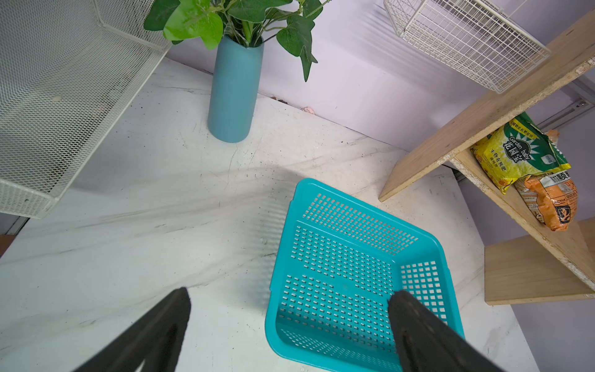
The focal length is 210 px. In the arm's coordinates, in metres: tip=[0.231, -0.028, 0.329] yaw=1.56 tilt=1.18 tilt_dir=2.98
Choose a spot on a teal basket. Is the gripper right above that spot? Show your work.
Teal basket: pixel (347, 258)
Where the gripper would land: (226, 347)
Gap right in the picture ≈ 0.234 m
Gap up in the picture ≈ 0.157 m
Picture right, in the arm's axes = (cos(yaw), sin(yaw)) = (cos(1.56), sin(1.56)) = (0.011, 1.000)
Picture up, in the arm's axes = (-sin(yaw), cos(yaw)) = (-1.000, 0.011)
Move = gap right × picture right + gap up × picture up = 0.234 × (0.011, 1.000) + 0.157 × (-1.000, 0.011) = (-0.154, 0.236) m
Target = tip + move = (0.231, -0.028) + (-0.154, 0.236) = (0.077, 0.208) m
Length of the move = √((-0.154)² + 0.236²) = 0.282 m
Lined up (within 0.02 m)? 0.282 ≥ 0.02, so no
